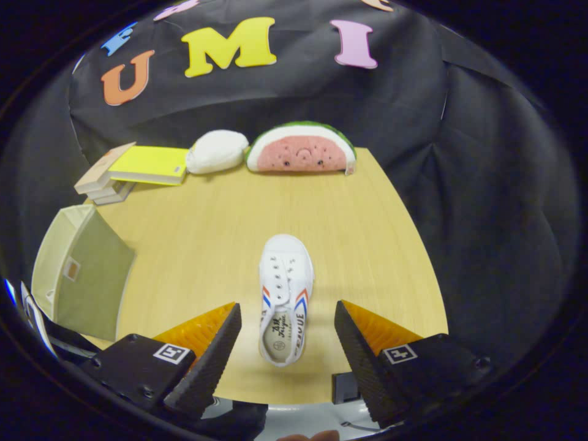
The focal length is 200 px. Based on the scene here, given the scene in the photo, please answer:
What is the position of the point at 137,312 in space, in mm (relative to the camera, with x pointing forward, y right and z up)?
(243, -299, -199)

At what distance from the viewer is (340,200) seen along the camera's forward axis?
439mm

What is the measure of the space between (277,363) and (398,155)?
93.1cm

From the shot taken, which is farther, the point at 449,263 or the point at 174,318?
the point at 449,263

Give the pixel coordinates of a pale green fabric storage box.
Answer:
(85, 279)

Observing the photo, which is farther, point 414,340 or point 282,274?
point 282,274

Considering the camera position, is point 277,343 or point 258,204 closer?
point 277,343

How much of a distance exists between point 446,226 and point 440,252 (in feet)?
0.43

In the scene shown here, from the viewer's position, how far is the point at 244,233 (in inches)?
14.99

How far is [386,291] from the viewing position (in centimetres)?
28.5

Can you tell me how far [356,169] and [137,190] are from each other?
71.2 centimetres

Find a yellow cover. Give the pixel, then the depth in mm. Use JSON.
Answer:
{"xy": [137, 168], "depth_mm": 429}

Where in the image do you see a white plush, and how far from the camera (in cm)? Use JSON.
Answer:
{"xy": [216, 150], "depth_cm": 47.2}

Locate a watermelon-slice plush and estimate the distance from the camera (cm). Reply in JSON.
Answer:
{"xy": [302, 149], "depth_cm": 45.5}

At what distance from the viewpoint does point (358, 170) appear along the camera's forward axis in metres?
0.53

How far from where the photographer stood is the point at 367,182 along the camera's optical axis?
1.602 ft

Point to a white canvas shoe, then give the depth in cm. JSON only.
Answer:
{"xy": [285, 294], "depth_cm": 24.5}

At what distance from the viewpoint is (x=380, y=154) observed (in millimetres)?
761

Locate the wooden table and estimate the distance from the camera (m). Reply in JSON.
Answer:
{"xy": [236, 208], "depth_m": 0.430}

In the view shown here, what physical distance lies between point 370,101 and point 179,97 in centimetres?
73.1

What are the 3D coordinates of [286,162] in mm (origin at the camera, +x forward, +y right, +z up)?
(479, -19, 169)

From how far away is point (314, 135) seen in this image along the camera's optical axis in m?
0.44

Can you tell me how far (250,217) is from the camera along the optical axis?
40.9 cm
